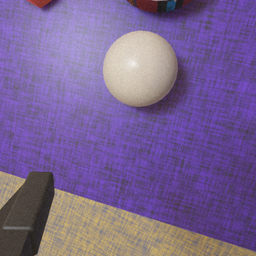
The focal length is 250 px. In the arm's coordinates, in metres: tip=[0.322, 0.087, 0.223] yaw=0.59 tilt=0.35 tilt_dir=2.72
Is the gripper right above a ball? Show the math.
Ball: at (140, 68)
Where the gripper would land: (156, 133)
Error right in the picture ~ -0.014 m
Error up in the picture ~ 0.051 m
Picture right, in the arm's axes = (cos(yaw), sin(yaw)) = (cos(0.59), sin(0.59)) = (0.831, 0.556)
Picture up, in the arm's axes = (-sin(yaw), cos(yaw)) = (-0.556, 0.831)
Move = error right * picture right + error up * picture up = -0.014 * (0.831, 0.556) + 0.051 * (-0.556, 0.831) = (-0.040, 0.035) m
New position = tip + move = (0.322, 0.087) + (-0.040, 0.035) = (0.282, 0.122) m
Distance to move = sqrt((-0.040)**2 + 0.035**2) = 0.053 m
Lined up (within 0.02 m)? 0.053 >= 0.02, so no
